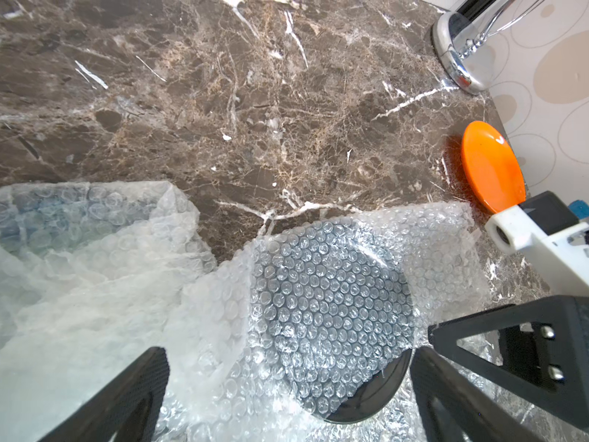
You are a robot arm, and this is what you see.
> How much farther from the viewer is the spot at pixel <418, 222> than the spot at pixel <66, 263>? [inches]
4.5 in
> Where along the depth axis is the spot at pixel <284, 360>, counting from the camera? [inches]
7.0 in
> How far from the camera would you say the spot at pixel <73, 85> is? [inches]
6.8 in
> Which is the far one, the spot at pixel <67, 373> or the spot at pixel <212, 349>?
the spot at pixel <212, 349>
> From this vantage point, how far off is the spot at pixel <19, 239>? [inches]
4.9 in
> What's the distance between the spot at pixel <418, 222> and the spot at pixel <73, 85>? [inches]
11.8 in
